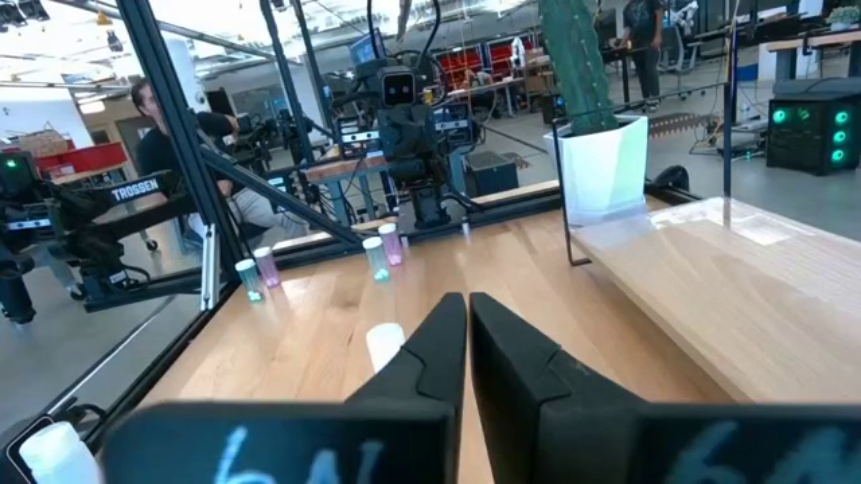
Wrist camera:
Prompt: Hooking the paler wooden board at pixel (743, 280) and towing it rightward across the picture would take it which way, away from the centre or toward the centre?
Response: away from the centre

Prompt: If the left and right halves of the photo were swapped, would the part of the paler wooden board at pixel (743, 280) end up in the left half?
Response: yes

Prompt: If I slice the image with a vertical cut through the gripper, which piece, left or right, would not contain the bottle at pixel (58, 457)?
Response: right

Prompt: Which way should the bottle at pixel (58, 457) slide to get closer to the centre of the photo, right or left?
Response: right

